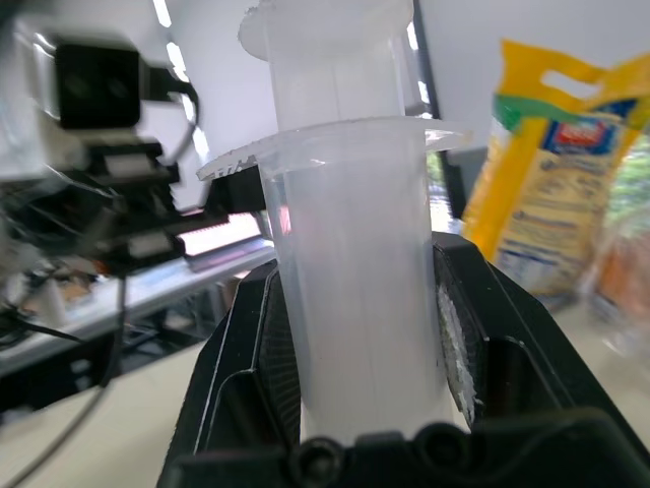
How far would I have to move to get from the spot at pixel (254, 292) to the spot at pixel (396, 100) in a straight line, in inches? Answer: 2.0 inches
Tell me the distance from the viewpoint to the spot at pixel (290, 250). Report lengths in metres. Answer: 0.079 metres
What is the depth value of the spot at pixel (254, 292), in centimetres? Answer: 8.0 centimetres
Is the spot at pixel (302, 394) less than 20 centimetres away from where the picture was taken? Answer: yes
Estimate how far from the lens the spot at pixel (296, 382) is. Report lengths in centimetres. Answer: 8.1 centimetres
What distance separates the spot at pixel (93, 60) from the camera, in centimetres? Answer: 17.2 centimetres
